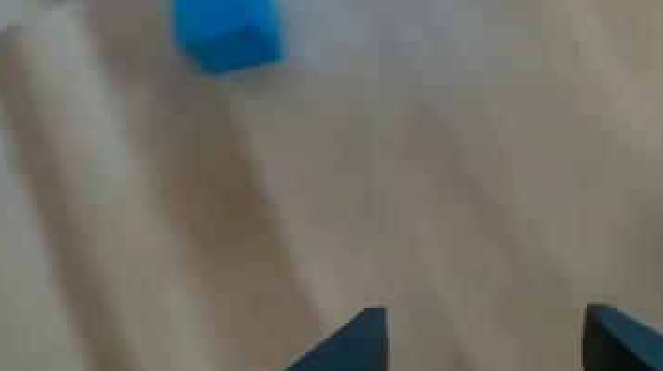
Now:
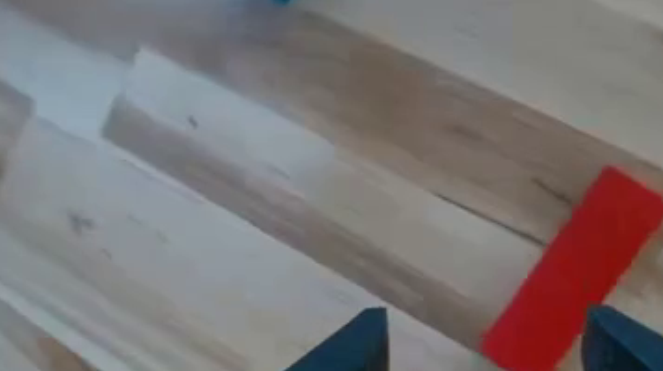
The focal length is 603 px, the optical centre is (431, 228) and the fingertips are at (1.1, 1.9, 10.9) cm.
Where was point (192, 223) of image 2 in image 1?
out of view
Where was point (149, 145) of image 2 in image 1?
[13, 94]
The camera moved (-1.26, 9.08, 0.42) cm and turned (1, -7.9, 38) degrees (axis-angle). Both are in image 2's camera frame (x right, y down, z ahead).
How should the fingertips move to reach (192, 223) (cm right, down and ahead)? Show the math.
Match in image 1: out of view, so can't triangulate
Depth ≈ 25.1 cm
Right of the camera = (x - centre x) × depth / focal length = (192 - 431) × 25.1 / 603 = -9.9 cm
Down from the camera = (y - centre y) × depth / focal length = (223 - 228) × 25.1 / 603 = -0.2 cm
From the fingertips = (right, down, depth) - fingertips = (-9.9, -0.2, 25.1) - (1.1, 1.9, 10.9) = (-11.0, -2.1, 14.2) cm
Is that point where the fingertips would close? no
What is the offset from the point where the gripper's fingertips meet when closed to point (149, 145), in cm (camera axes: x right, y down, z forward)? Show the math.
Match in image 1: (13, 94)
Lens distortion: small
Without the rotation = (13, 94) rotated by (-1, 7.9, -38) degrees = (130, 352)
Parallax in y = 352 - 145 = 207 px
Pixels from centre = 352 - 228 = 124 px
Depth = (focal length × move down - pixels from centre × move ahead) / parallax = (603 × 9.08 - 124 × 0.42) / 207 = (5475.24 - 52.08) / 207 = 5423.16 / 207 = 26.2 cm
Right of the camera = (x - centre x) × depth / focal length = (149 - 431) × 26.2 / 603 = -12.3 cm
Down from the camera = (y - centre y) × depth / focal length = (145 - 228) × 26.2 / 603 = -3.6 cm
From the fingertips = (right, down, depth) - fingertips = (-12.3, -3.6, 26.2) - (1.1, 1.9, 10.9) = (-13.4, -5.5, 15.3) cm
Is that point where the fingertips would close? no
